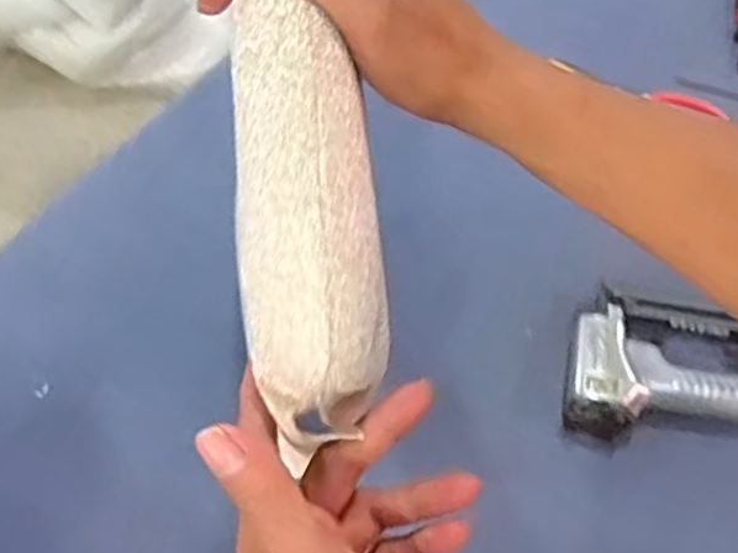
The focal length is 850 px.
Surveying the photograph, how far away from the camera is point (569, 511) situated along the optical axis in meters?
0.650

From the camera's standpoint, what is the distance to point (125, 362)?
0.744m

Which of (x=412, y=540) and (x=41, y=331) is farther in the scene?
(x=41, y=331)

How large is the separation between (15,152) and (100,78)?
26.5cm

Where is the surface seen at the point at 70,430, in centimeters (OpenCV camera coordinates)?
(-25.5, 13.1, 71.7)

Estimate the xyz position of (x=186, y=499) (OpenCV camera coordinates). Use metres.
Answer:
(-0.151, 0.185, 0.696)

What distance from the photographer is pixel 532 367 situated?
0.723 m

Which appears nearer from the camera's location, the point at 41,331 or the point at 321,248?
the point at 321,248

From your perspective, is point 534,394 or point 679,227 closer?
point 679,227

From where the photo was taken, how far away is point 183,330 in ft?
2.486

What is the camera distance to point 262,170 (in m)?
0.311

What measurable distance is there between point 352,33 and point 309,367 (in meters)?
0.126

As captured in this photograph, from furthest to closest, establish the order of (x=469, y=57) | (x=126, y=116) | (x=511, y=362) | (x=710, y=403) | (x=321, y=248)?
(x=126, y=116) > (x=511, y=362) > (x=710, y=403) > (x=469, y=57) > (x=321, y=248)

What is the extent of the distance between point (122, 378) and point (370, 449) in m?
0.441

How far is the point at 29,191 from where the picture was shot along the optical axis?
1.936m

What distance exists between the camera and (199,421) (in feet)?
2.412

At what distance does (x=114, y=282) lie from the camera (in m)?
0.778

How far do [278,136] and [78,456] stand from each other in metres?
0.496

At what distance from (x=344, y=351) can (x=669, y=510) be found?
438 mm

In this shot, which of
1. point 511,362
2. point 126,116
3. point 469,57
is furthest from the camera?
point 126,116

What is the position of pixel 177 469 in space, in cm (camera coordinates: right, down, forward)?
(-16.2, 16.3, 70.7)

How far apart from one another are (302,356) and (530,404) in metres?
0.431

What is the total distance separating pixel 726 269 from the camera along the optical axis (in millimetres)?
340
